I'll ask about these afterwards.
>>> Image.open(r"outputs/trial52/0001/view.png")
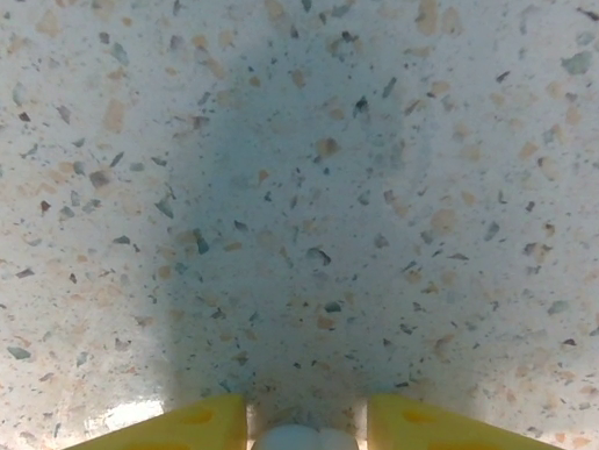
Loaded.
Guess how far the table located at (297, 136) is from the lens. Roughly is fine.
~78 mm
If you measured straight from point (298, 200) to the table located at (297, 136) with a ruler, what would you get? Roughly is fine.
~11 mm
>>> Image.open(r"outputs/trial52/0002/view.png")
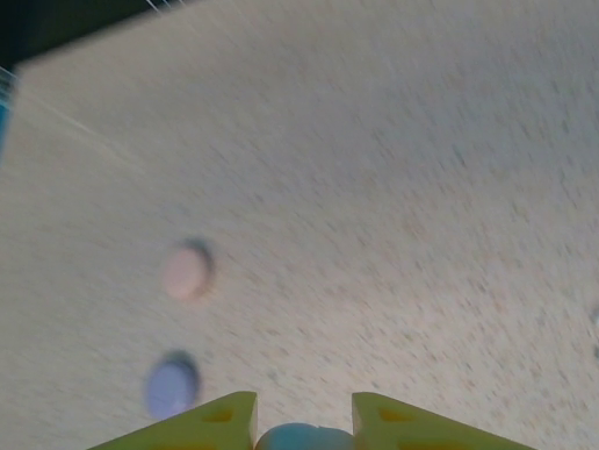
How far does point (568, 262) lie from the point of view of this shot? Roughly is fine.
~284 mm
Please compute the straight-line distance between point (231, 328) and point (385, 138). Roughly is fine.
~200 mm
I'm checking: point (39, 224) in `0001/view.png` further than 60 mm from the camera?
Yes
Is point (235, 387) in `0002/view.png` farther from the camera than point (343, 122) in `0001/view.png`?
Yes
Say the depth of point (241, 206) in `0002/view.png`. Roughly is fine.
~413 mm
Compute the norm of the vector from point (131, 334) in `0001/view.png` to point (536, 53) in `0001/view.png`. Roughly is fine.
~88 mm
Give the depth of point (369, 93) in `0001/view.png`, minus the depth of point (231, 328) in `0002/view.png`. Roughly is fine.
-300 mm
